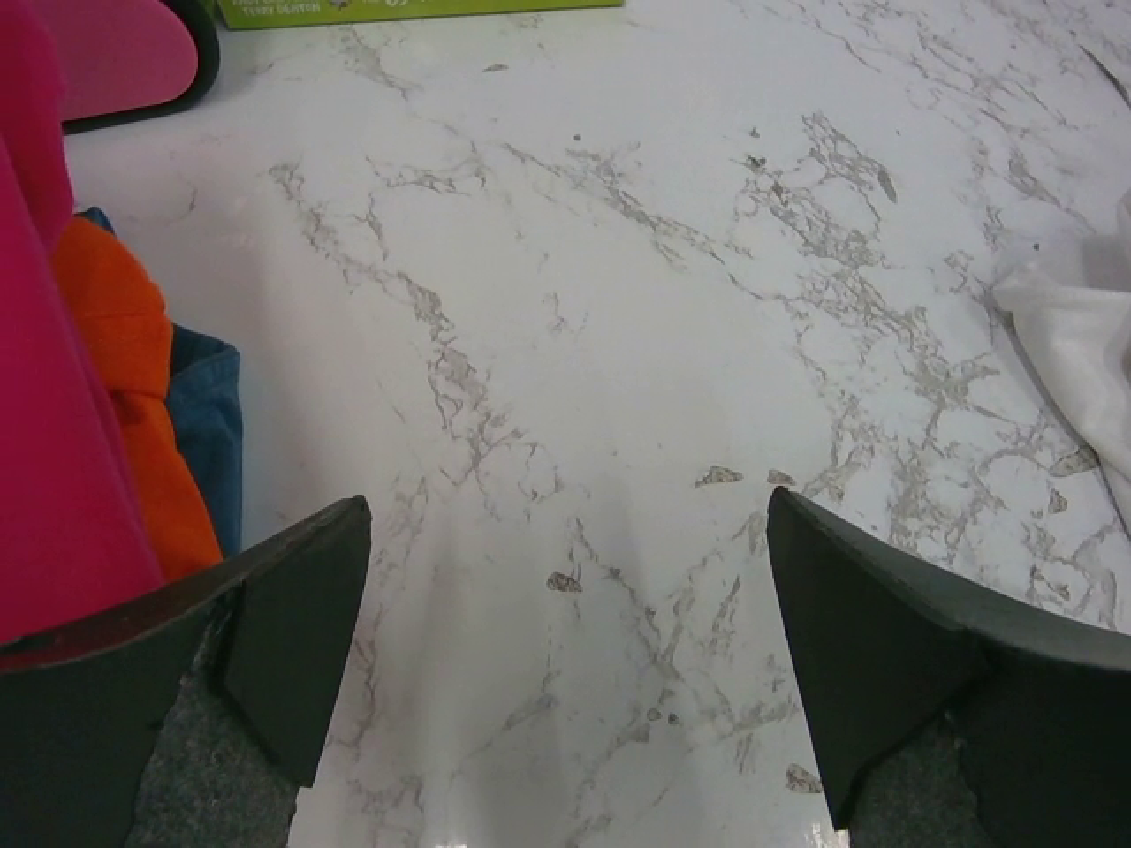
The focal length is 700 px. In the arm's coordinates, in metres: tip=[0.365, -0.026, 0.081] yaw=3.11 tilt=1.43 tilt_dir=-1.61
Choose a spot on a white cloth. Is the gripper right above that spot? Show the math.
White cloth: pixel (1066, 299)
Where the gripper would land: (570, 607)
Gap right in the image: about 0.168 m
Gap up in the image: about 0.095 m
Image right, in the arm's axes = (cos(yaw), sin(yaw)) = (cos(3.11), sin(3.11)) = (-1.000, 0.032)
Image up, in the arm's axes = (-sin(yaw), cos(yaw)) = (-0.032, -1.000)
Move = gap right * image right + gap up * image up = 0.168 * (-1.000, 0.032) + 0.095 * (-0.032, -1.000) = (-0.171, -0.090) m
Target = tip + move = (0.365, -0.026) + (-0.171, -0.090) = (0.194, -0.116) m
Distance to move = sqrt((-0.171)^2 + (-0.090)^2) = 0.193 m
Lined up (within 0.02 m)? 0.193 >= 0.02, so no
